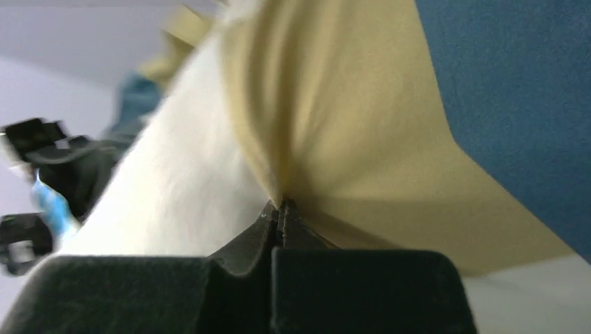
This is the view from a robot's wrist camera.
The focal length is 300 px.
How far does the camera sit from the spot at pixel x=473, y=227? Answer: 13.7 centimeters.
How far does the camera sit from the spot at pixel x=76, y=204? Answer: 30.9 centimeters.
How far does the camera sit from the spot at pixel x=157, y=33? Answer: 76.0 centimeters.
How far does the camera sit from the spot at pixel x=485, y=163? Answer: 13.4 centimeters.
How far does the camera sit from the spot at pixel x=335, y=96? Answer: 15.5 centimeters.
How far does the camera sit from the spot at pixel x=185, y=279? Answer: 3.2 centimeters.
